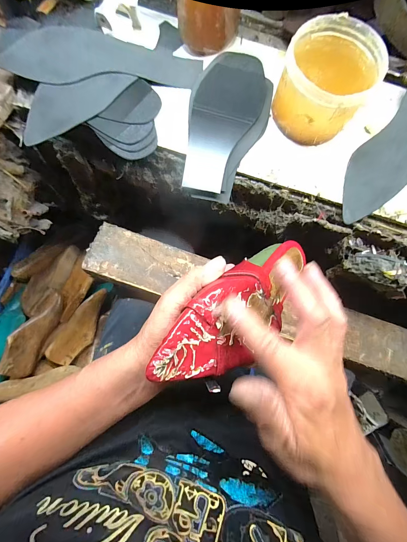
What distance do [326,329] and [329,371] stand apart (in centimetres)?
3.1

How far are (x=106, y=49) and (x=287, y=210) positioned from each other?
1.040ft

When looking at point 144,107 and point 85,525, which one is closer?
point 85,525

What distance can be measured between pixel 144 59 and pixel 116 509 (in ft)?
1.58

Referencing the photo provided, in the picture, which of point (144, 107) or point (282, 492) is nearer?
point (282, 492)

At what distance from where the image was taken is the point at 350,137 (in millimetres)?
338

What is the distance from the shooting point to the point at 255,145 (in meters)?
0.33

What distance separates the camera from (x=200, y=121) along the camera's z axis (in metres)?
0.32

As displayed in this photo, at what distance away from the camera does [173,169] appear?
348 millimetres

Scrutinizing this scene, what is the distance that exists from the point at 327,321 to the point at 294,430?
0.08m

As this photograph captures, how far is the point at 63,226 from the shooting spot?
2.297 ft

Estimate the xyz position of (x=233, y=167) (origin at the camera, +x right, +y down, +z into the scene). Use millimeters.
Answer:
(38, -130, 321)

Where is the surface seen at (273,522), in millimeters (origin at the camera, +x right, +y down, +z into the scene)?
(59, 214, 218)

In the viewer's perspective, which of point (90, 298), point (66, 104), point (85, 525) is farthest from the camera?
point (90, 298)

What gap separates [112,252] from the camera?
1.379ft

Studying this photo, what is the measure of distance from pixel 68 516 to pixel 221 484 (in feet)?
0.43

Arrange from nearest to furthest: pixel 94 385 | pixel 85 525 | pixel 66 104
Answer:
pixel 85 525
pixel 94 385
pixel 66 104

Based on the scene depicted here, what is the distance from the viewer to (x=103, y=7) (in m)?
0.34

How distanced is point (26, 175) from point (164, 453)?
0.47 metres

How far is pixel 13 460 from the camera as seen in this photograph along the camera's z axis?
9.66 inches

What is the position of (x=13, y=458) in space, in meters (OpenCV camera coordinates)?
(-0.181, 0.178, 0.245)

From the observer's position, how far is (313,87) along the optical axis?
26.2 cm

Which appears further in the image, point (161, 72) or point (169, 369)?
point (161, 72)
